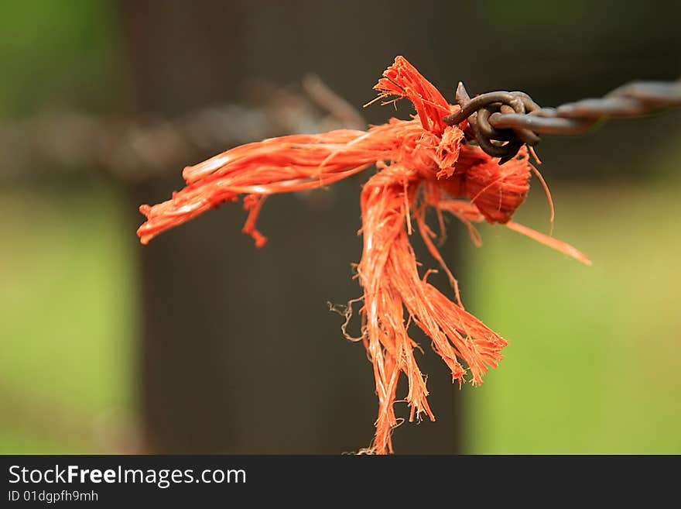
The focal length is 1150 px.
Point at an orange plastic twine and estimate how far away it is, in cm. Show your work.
Pixel: (388, 224)
Opposite edges: (279, 137), (505, 342)
Apparent size = sqrt((505 - 279)**2 + (342 - 137)**2) = 305 px
True size ~ 5.0 cm
Depth = focal length * true size / apparent size = 1150 * 5.0 / 305 = 18.9 cm
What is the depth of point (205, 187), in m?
0.190
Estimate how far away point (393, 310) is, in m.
0.186
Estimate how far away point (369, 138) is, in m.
0.191
